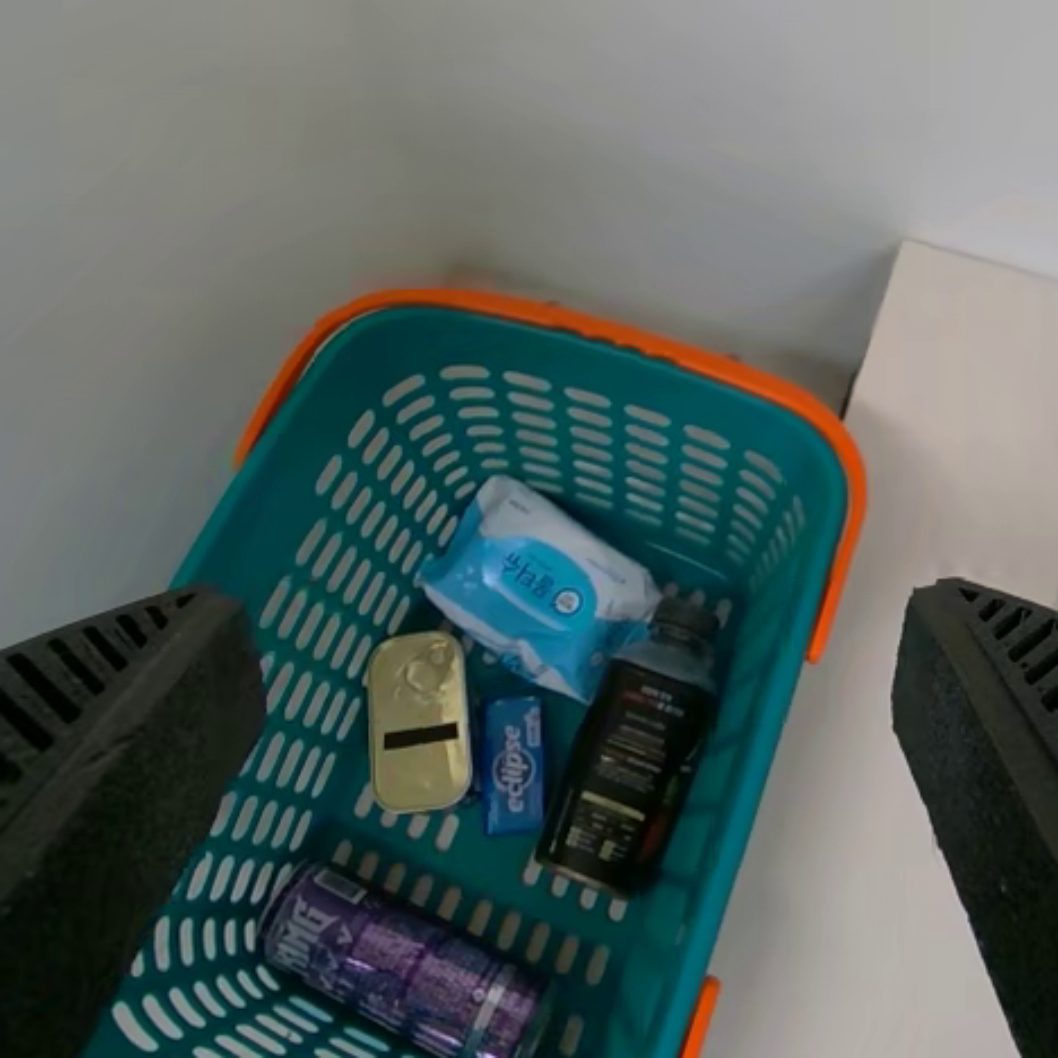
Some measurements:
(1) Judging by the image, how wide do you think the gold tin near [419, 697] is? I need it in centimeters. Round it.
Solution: 6 cm
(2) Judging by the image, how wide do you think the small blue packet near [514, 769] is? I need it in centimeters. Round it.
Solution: 3 cm
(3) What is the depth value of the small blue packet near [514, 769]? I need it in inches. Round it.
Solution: 20 in
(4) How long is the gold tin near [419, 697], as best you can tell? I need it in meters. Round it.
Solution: 0.10 m
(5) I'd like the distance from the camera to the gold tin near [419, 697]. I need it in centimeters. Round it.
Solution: 51 cm
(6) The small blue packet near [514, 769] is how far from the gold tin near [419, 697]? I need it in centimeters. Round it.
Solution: 7 cm
